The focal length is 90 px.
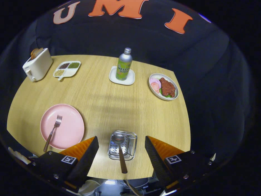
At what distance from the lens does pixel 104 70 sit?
1.603 feet

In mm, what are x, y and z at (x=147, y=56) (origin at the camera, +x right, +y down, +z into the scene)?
(142, -375, 651)

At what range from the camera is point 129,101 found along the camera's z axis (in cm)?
40.9

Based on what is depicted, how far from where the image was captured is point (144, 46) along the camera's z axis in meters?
0.557

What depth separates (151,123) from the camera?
37.2 centimetres

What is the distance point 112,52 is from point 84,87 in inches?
16.84

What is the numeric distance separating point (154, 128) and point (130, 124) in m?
0.106

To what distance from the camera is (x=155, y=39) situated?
1.601ft

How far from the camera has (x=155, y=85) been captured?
0.479 m

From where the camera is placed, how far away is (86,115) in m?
0.323

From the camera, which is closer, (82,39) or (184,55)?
(82,39)

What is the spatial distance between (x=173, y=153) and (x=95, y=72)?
515 millimetres

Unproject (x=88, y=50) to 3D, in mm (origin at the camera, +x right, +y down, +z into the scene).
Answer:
(-330, -454, 594)

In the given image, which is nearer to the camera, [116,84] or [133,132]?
[133,132]

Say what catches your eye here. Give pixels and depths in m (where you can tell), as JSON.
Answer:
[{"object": "pink plate", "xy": [67, 120], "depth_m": 0.283}, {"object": "wire holder", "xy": [122, 144]}, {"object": "fork", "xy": [53, 131], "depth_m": 0.236}, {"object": "wooden table", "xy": [109, 104], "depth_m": 0.380}]

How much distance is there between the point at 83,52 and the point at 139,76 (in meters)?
0.542

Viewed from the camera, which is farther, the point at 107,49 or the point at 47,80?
the point at 107,49

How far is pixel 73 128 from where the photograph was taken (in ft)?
0.891
